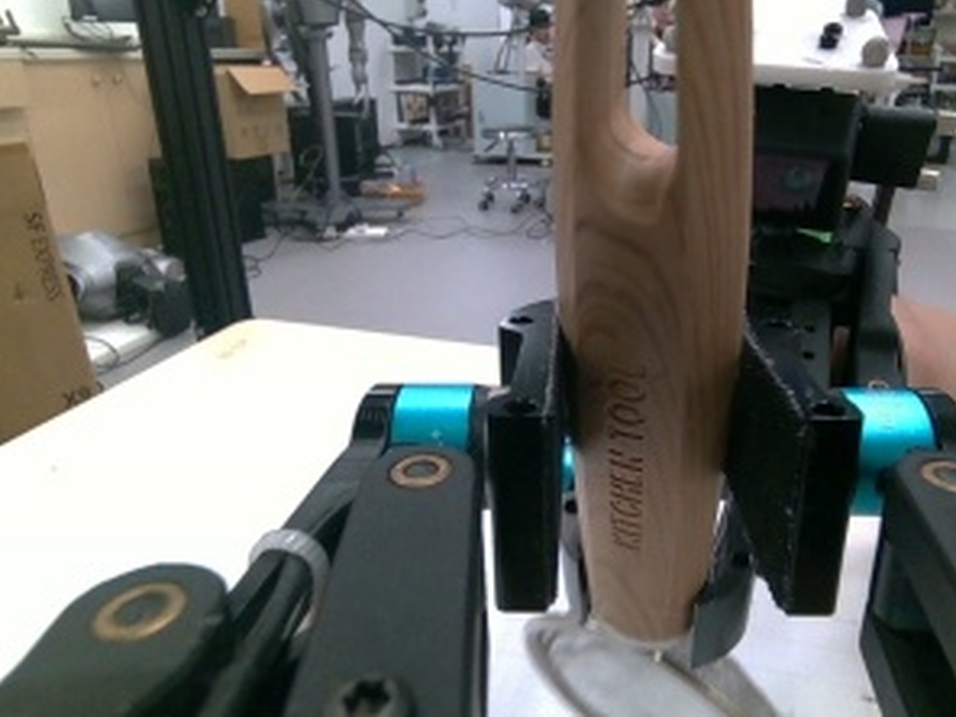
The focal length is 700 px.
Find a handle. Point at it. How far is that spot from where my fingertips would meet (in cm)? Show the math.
Where the fingertips would meet: pixel (635, 375), depth ≈ 11.4 cm
Handle: pixel (654, 205), depth ≈ 8.5 cm
Forward = object depth - fingertip depth = 8.5 - 11.4 = -2.9 cm
Right of the fingertips ≈ 0.0 cm
Down from the fingertips ≈ -2.2 cm
Total distance = √(forward² + right² + down²) = √((-2.9)² + 0.0² + (-2.2)²) = 3.6 cm
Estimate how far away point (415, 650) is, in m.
0.049
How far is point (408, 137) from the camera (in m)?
4.952
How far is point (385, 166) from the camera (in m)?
4.355
